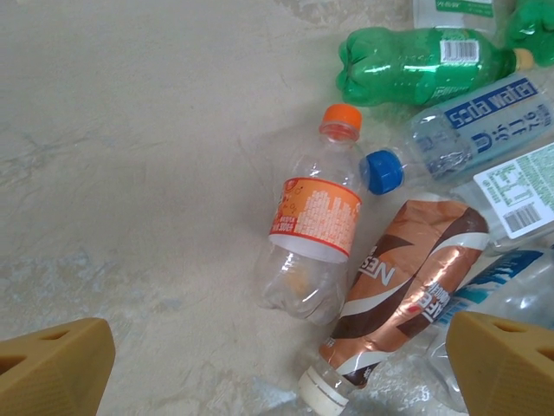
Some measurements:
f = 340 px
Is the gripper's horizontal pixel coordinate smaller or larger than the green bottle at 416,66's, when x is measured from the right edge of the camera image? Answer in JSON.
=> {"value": "larger"}
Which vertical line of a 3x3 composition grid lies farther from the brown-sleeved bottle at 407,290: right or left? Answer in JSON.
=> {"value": "left"}
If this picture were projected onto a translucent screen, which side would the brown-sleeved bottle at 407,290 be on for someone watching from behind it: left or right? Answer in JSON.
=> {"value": "left"}
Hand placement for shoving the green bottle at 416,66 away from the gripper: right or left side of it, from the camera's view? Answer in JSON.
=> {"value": "left"}
